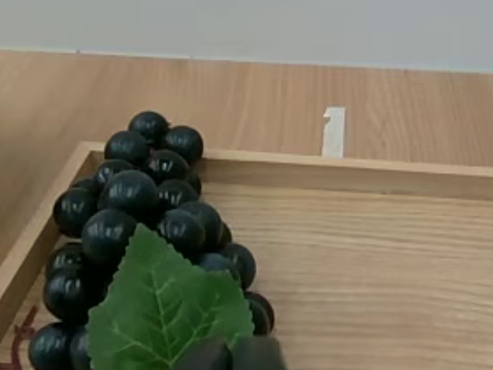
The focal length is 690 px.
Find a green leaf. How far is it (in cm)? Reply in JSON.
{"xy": [165, 305], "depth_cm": 22.3}
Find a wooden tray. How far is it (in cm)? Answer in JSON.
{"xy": [472, 337], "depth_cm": 27.4}
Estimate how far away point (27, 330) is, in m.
0.270
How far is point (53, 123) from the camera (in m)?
0.416
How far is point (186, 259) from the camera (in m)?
0.228
